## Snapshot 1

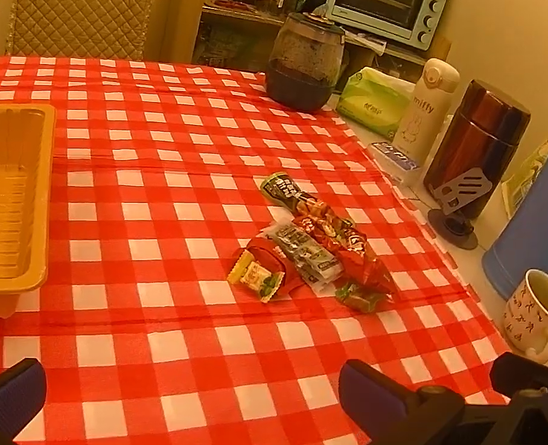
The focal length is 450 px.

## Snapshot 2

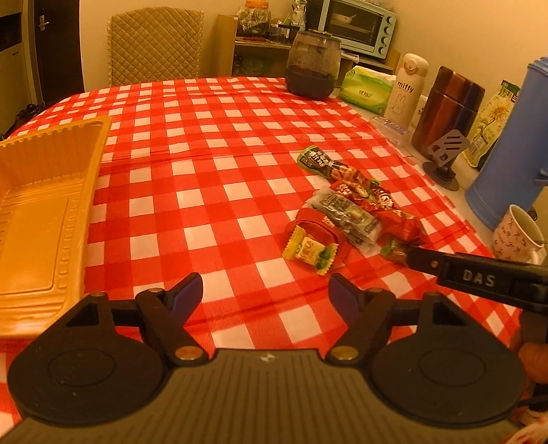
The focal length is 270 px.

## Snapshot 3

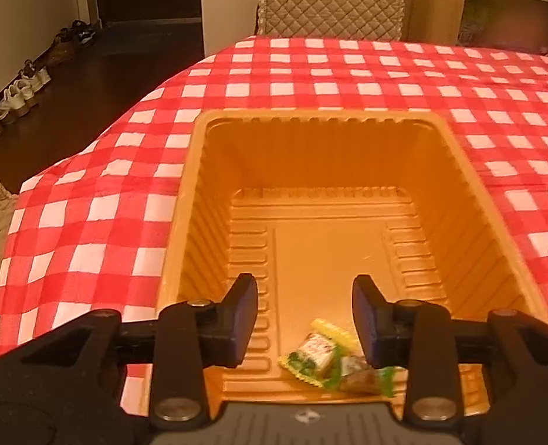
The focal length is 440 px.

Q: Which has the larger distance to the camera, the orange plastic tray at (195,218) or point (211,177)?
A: Farther: point (211,177)
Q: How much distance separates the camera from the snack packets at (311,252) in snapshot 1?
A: Approximately 44.4 cm.
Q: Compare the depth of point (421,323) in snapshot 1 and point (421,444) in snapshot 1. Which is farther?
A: That would be point (421,323) in snapshot 1.
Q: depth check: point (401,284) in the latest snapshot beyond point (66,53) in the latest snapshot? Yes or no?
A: No.
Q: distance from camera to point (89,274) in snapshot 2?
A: That's 19.3 cm.
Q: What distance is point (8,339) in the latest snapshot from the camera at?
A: 30.4 cm, roughly.
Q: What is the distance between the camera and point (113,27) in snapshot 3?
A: Depth: 287.2 cm.
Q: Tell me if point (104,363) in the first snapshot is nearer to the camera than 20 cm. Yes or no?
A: No.
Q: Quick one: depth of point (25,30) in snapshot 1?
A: It's about 110.2 cm away.
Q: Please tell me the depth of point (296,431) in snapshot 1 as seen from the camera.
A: 30.7 cm.
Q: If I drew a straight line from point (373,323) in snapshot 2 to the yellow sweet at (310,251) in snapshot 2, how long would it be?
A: About 16.5 cm.
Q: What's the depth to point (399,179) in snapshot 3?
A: Looks like 38.3 cm.
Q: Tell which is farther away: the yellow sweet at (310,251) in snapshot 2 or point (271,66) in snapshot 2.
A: Farther: point (271,66) in snapshot 2
